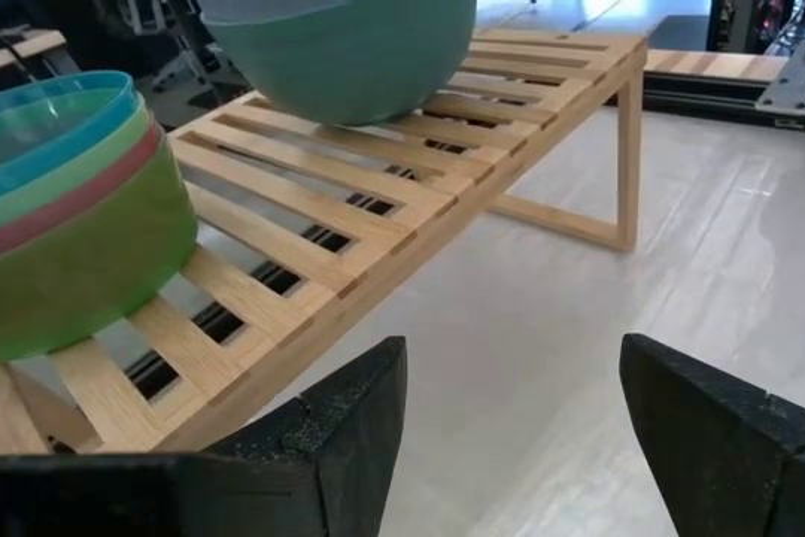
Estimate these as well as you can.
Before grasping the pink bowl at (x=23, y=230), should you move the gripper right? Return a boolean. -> False
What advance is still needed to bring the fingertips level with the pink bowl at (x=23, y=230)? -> Roughly 5.1 centimeters.
